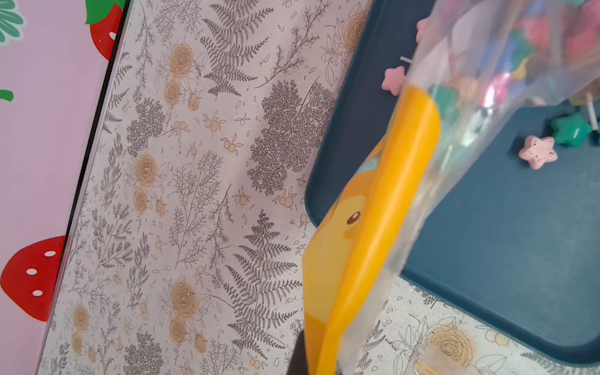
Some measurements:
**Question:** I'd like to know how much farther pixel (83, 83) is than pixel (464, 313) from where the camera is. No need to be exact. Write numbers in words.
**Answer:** one hundred ninety-eight millimetres

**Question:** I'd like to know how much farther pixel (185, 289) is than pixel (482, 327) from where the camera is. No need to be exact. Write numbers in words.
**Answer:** one hundred forty-four millimetres

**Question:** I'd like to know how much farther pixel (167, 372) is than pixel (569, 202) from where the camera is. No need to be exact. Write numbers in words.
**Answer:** one hundred ninety-seven millimetres

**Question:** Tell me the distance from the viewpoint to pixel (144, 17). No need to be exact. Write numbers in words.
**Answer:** four hundred one millimetres

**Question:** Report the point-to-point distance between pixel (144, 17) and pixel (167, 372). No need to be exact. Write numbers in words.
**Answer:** four hundred fifty-three millimetres

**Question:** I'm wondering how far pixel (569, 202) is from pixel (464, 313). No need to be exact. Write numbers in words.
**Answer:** one hundred eighteen millimetres

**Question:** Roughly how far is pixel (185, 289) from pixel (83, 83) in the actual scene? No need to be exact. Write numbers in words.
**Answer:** three hundred twenty-six millimetres

